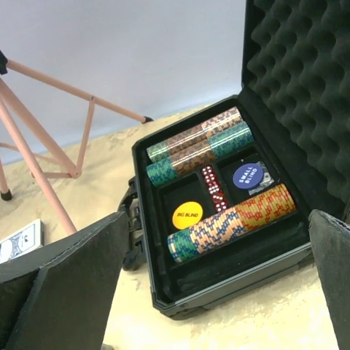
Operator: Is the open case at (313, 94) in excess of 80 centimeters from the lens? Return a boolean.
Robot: false
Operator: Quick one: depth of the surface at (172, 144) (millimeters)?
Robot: It's about 540 millimeters away.
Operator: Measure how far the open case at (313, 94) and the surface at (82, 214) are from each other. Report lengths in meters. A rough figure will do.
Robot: Somewhere around 0.44 meters.
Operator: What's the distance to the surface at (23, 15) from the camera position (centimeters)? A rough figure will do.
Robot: Roughly 61 centimeters.
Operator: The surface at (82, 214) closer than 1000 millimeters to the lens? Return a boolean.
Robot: true
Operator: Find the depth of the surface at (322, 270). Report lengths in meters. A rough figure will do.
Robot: The depth is 0.12 meters.
